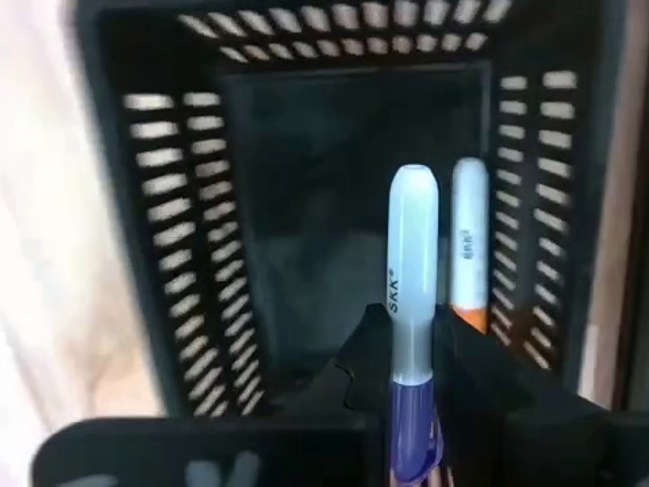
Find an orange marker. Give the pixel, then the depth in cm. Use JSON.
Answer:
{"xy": [471, 244], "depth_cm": 14.3}

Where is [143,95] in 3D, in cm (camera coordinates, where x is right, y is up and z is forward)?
(-4.3, 3.5, 10.9)

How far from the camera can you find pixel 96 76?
0.098 meters

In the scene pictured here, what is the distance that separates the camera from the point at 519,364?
0.232 feet

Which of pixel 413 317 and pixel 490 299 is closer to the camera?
pixel 413 317

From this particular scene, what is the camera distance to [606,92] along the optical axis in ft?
0.284

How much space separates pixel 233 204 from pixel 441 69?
8.0 centimetres

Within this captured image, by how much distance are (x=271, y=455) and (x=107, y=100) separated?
0.297 feet

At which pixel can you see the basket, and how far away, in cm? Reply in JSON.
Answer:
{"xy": [192, 218], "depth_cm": 13.0}

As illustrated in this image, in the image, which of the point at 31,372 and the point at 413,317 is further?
the point at 31,372

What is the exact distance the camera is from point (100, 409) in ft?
0.654

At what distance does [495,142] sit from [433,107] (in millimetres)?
23

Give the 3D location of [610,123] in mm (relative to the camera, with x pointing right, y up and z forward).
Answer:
(62, 26, 88)

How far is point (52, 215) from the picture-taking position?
6.77 inches

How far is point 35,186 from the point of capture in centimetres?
16.9

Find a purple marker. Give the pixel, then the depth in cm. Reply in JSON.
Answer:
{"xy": [410, 272], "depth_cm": 9.2}

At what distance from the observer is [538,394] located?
0.198ft

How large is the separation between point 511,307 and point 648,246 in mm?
49

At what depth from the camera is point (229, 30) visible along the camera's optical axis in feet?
0.351
